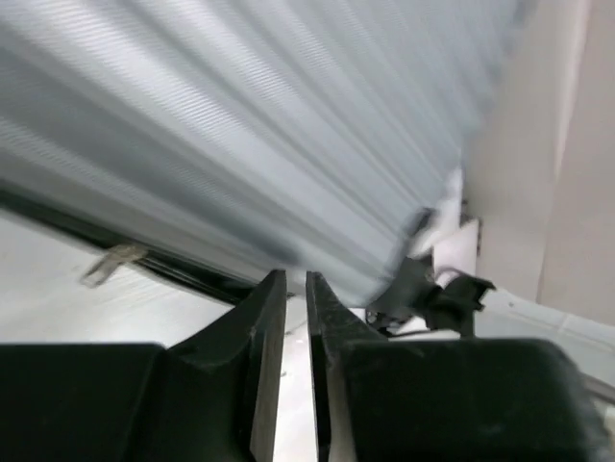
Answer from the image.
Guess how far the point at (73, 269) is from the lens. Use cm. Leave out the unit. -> 29.6
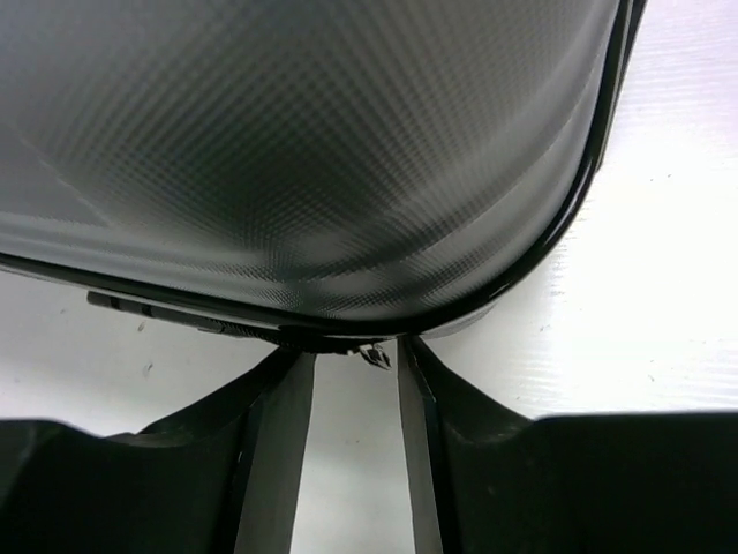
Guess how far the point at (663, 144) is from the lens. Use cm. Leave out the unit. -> 22.0
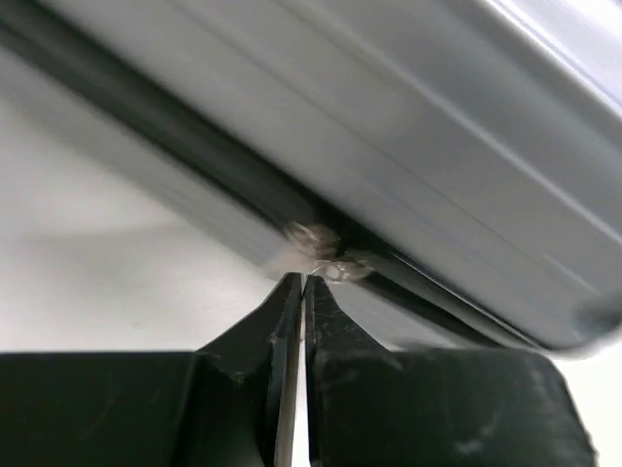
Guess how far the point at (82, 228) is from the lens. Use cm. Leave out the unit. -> 24.8
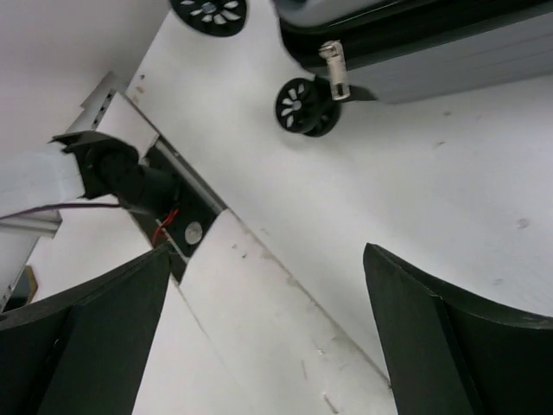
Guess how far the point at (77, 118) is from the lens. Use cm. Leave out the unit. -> 67.4
